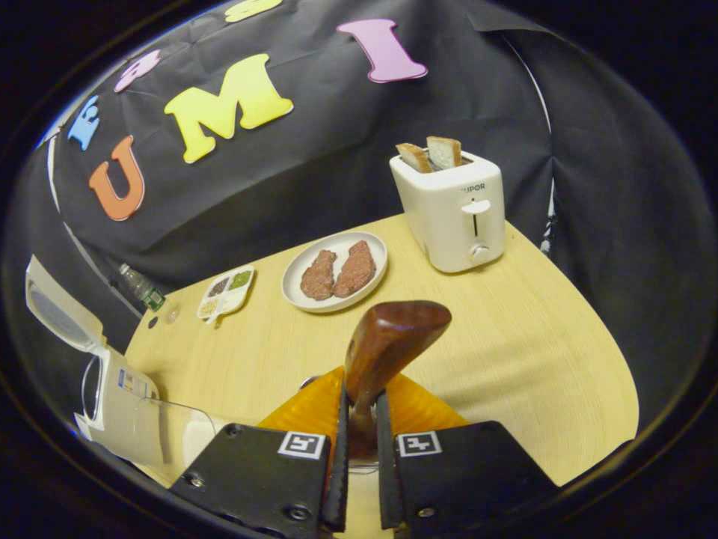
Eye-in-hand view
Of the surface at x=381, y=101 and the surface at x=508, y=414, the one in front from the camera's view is the surface at x=508, y=414.
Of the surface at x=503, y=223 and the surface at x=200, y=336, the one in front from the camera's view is the surface at x=503, y=223.
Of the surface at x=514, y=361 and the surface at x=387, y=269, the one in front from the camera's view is the surface at x=514, y=361.
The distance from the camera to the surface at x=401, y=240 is 44cm.
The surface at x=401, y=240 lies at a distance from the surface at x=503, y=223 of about 20cm.
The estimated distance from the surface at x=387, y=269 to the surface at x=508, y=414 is 30cm.
